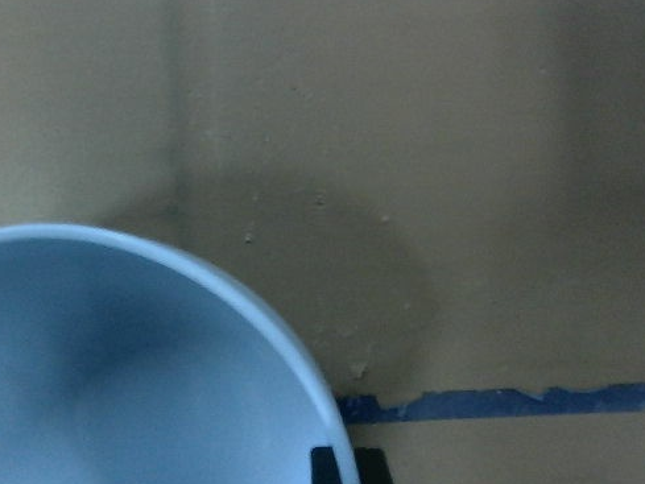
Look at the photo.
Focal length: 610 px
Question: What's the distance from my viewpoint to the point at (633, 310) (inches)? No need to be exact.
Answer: 8 inches

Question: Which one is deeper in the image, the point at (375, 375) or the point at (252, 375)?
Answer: The point at (375, 375)

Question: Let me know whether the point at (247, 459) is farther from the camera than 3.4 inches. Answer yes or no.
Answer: Yes

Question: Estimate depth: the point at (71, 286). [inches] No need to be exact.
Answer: 6 inches

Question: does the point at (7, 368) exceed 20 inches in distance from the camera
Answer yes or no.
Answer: No

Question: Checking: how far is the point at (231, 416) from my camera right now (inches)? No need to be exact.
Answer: 7 inches

